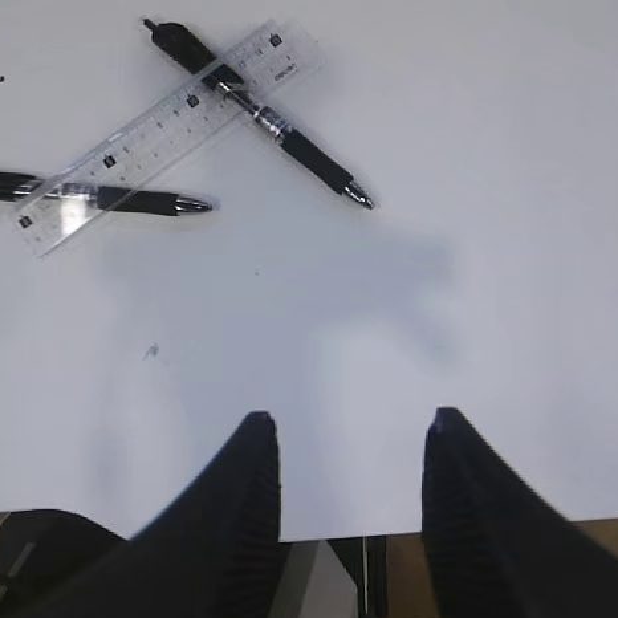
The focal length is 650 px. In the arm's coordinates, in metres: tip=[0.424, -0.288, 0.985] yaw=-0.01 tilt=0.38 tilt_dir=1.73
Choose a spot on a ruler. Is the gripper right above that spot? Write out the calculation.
Ruler: at (277, 53)
Spot straight below the gripper: (365, 325)
Error right in the image ≈ -0.042 m
Error up in the image ≈ 0.132 m
Image right, in the arm's axes = (cos(yaw), sin(yaw)) = (cos(-0.01), sin(-0.01)) = (1.000, -0.010)
Image up, in the arm's axes = (-sin(yaw), cos(yaw)) = (0.010, 1.000)
Move = error right × image right + error up × image up = -0.042 × (1.000, -0.010) + 0.132 × (0.010, 1.000) = (-0.041, 0.132) m
New position = tip + move = (0.424, -0.288) + (-0.041, 0.132) = (0.383, -0.156) m
Distance to move = √((-0.041)² + 0.132²) = 0.138 m
Lined up (within 0.02 m)? 0.138 ≥ 0.02, so no
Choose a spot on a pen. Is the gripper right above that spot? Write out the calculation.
Pen: at (171, 36)
Spot straight below the gripper: (365, 325)
Error right in the image ≈ -0.094 m
Error up in the image ≈ 0.140 m
Image right, in the arm's axes = (cos(yaw), sin(yaw)) = (cos(-0.01), sin(-0.01)) = (1.000, -0.010)
Image up, in the arm's axes = (-sin(yaw), cos(yaw)) = (0.010, 1.000)
Move = error right × image right + error up × image up = -0.094 × (1.000, -0.010) + 0.140 × (0.010, 1.000) = (-0.093, 0.141) m
New position = tip + move = (0.424, -0.288) + (-0.093, 0.141) = (0.331, -0.147) m
Distance to move = √((-0.093)² + 0.141²) = 0.169 m
Lined up (within 0.02 m)? 0.169 ≥ 0.02, so no
